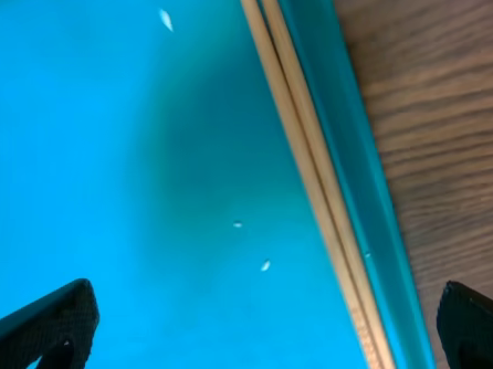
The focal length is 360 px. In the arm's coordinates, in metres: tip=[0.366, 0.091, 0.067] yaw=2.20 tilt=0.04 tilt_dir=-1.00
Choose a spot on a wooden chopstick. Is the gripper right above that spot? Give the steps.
Wooden chopstick: at (282, 65)
Spot straight below the gripper: (272, 180)
Offset right in the picture ~ 0.003 m
Offset up in the picture ~ 0.050 m
Picture right, in the arm's axes = (cos(yaw), sin(yaw)) = (cos(2.20), sin(2.20)) = (-0.589, 0.808)
Picture up, in the arm's axes = (-sin(yaw), cos(yaw)) = (-0.808, -0.589)
Move = offset right * picture right + offset up * picture up = 0.003 * (-0.589, 0.808) + 0.050 * (-0.808, -0.589) = (-0.042, -0.027) m
New position = tip + move = (0.366, 0.091) + (-0.042, -0.027) = (0.324, 0.064) m
Length of the move = sqrt((-0.042)**2 + (-0.027)**2) = 0.050 m
Lined up (within 0.02 m)? 0.050 >= 0.02, so no
